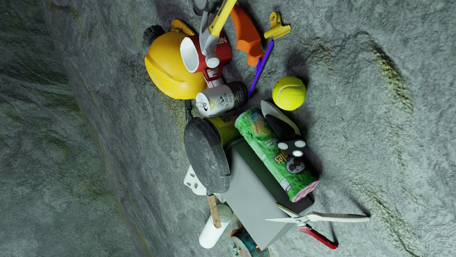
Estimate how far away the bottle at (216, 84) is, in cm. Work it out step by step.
Edge pixels: (215, 68), (218, 114)
True span across the view: about 12.0 cm
Apparent span = sqrt((218 - 215)^2 + (114 - 68)^2) = 46 px
Focal length: about 330 px
Distance from the camera = focal length * true span / apparent span = 330 * 12.0 / 46 = 86.1 cm
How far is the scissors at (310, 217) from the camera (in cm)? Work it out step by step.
Edge pixels: (275, 204), (369, 218)
True span across the view: about 18.9 cm
Apparent span = sqrt((369 - 275)^2 + (218 - 204)^2) = 95 px
Distance from the camera = focal length * true span / apparent span = 330 * 18.9 / 95 = 65.7 cm
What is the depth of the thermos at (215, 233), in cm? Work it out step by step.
Edge pixels: (228, 206), (202, 246)
True span across the view: about 16.4 cm
Apparent span = sqrt((228 - 202)^2 + (246 - 206)^2) = 48 px
Distance from the camera = focal length * true span / apparent span = 330 * 16.4 / 48 = 112.7 cm
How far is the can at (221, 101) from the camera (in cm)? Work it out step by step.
Edge pixels: (196, 106), (246, 90)
True span across the view: about 12.7 cm
Apparent span = sqrt((246 - 196)^2 + (106 - 90)^2) = 52 px
Distance from the camera = focal length * true span / apparent span = 330 * 12.7 / 52 = 80.6 cm
